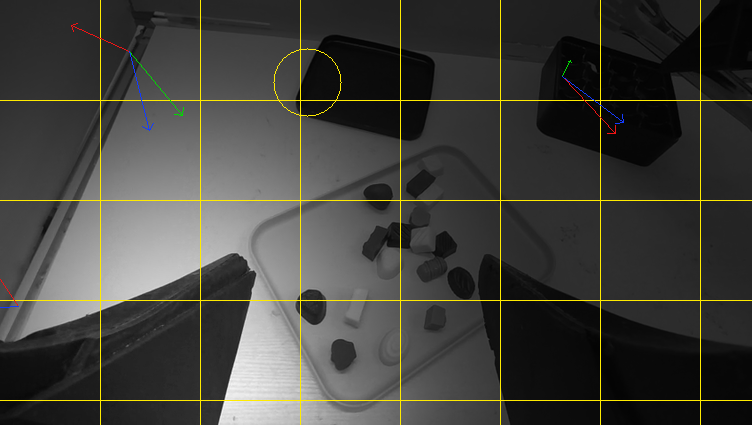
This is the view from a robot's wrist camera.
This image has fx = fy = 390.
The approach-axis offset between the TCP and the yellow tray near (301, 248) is sixteen centimetres.
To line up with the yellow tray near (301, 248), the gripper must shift left.
